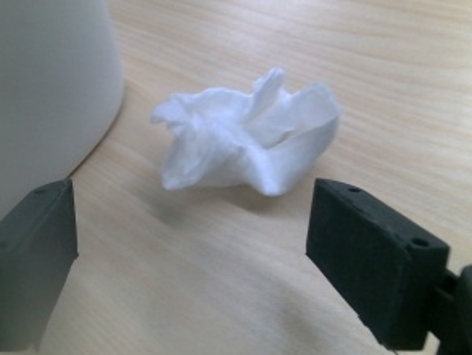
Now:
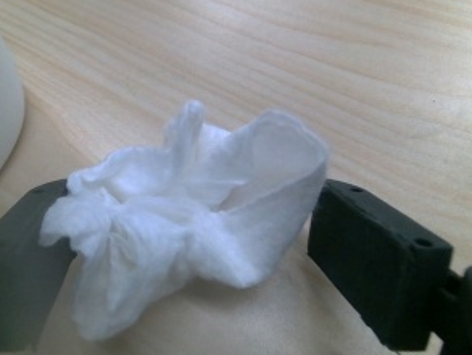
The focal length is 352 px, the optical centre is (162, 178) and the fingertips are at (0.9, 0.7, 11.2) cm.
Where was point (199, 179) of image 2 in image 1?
[262, 122]
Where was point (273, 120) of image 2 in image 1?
[315, 89]
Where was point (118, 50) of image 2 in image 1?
[187, 48]
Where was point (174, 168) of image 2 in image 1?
[252, 109]
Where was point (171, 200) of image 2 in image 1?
[240, 128]
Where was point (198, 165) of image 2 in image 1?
[265, 112]
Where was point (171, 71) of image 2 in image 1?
[228, 61]
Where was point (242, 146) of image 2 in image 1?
[294, 104]
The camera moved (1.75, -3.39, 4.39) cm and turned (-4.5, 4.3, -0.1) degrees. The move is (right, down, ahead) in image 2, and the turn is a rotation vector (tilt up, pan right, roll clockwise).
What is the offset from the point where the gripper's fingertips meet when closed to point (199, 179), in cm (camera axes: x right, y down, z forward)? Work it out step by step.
Match in image 1: (262, 122)
Lens distortion: small
Without the rotation = (262, 122) rotated by (4.5, -4.3, 0.1) degrees = (235, 95)
Shift in y = 95 - 179 = -84 px
Pixels from centre = 95 - 178 = -83 px
Depth = (focal length · move down - pixels from centre · move ahead) / shift = (352 · (-3.39) - (-83) · 4.39) / (-84) = (-1193.28 - (-364.37)) / (-84) = -828.91 / (-84) = 9.9 cm
Right of the camera = (x - centre x) · depth / focal length = (199 - 162) · 9.9 / 352 = 1.0 cm
Down from the camera = (y - centre y) · depth / focal length = (179 - 178) · 9.9 / 352 = 0.0 cm
From the fingertips = (right, down, depth) - fingertips = (1.0, 0.0, 9.9) - (0.9, 0.7, 11.2) = (0.1, -0.7, -1.3) cm
Between the fingers? maybe
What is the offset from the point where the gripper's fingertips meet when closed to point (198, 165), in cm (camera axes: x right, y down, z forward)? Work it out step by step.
Match in image 1: (265, 112)
Lens distortion: small
Without the rotation = (265, 112) rotated by (4.5, -4.3, 0.1) degrees = (239, 85)
Shift in y = 85 - 165 = -80 px
Pixels from centre = 85 - 178 = -93 px
Depth = (focal length · move down - pixels from centre · move ahead) / shift = (352 · (-3.39) - (-93) · 4.39) / (-80) = (-1193.28 - (-408.27)) / (-80) = -785.01 / (-80) = 9.8 cm
Right of the camera = (x - centre x) · depth / focal length = (198 - 162) · 9.8 / 352 = 1.0 cm
Down from the camera = (y - centre y) · depth / focal length = (165 - 178) · 9.8 / 352 = -0.4 cm
From the fingertips = (right, down, depth) - fingertips = (1.0, -0.4, 9.8) - (0.9, 0.7, 11.2) = (0.1, -1.1, -1.4) cm
Between the fingers? maybe
